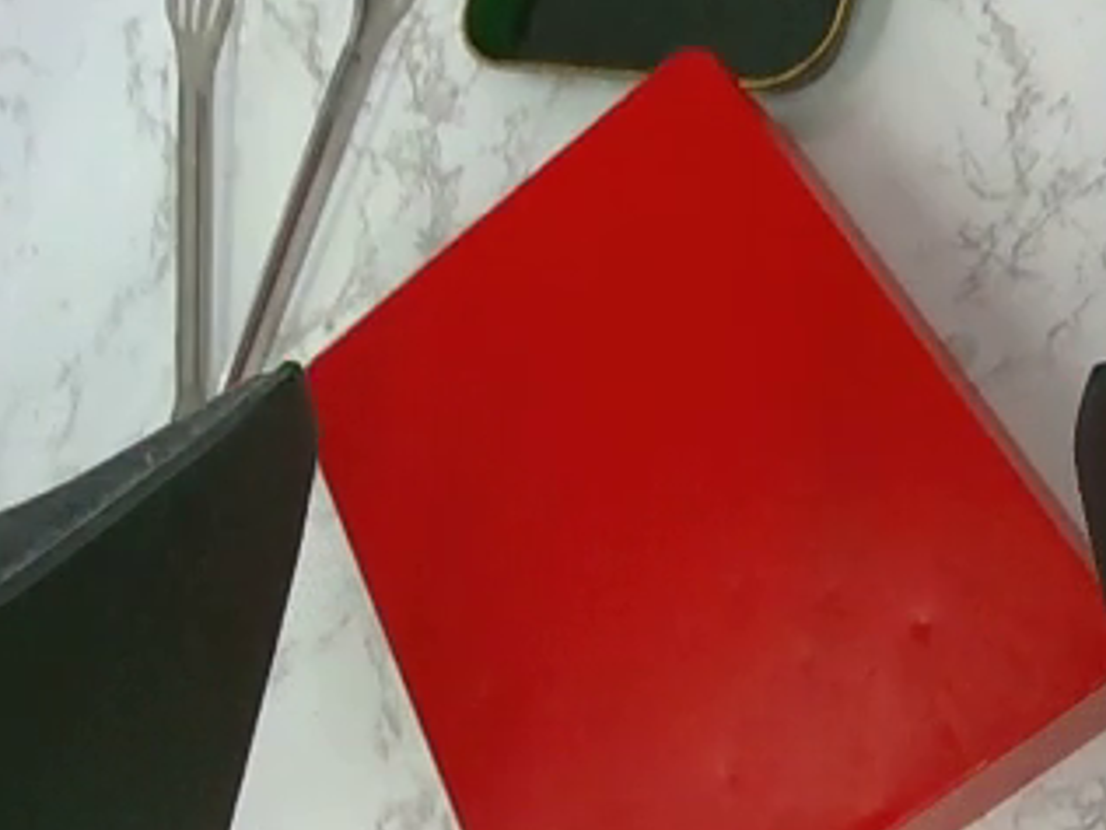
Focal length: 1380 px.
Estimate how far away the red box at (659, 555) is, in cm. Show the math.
Real size ≈ 19.7 cm
Endpoints: (425, 723), (940, 355)
Apparent size = √((940 − 425)² + (723 − 355)²) = 633 px
Depth = focal length × real size ÷ apparent size = 1380 × 19.7 ÷ 633 = 42.9 cm
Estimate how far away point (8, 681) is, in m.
0.09
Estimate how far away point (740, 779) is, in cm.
37.3
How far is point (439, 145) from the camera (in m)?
0.61
